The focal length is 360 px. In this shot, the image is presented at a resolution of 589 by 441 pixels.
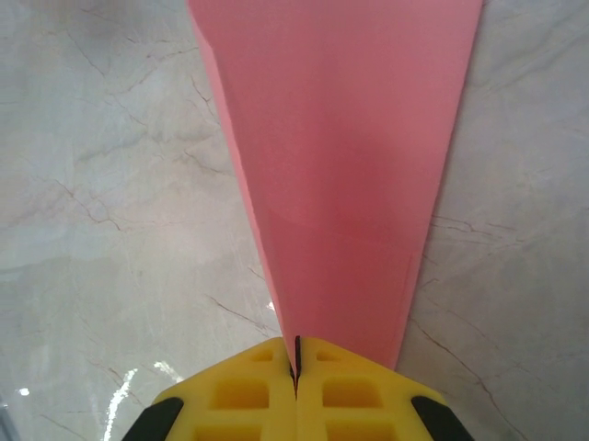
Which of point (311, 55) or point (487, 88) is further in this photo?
point (311, 55)

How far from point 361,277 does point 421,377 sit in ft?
0.097

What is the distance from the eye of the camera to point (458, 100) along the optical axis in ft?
0.299

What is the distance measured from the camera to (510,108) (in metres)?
0.085

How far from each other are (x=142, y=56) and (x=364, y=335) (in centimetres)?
15.9

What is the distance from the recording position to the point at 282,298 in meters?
0.116

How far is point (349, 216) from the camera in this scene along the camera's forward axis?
10.5 cm

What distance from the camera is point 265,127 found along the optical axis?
125 millimetres

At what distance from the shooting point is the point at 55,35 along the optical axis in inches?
8.79

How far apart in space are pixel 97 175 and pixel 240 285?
11.1 centimetres

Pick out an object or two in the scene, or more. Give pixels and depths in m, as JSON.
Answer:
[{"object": "pink paper", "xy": [350, 164], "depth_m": 0.106}]

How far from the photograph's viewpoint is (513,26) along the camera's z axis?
8.6cm

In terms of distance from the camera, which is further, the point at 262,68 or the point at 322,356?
the point at 262,68

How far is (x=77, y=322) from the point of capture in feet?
0.620

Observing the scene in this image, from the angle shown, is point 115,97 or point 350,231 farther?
point 115,97

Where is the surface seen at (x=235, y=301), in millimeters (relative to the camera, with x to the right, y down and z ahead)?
(-20, 29, 129)

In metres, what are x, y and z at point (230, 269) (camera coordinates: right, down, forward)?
(-0.022, 0.017, 0.131)

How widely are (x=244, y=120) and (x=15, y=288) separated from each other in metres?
0.210
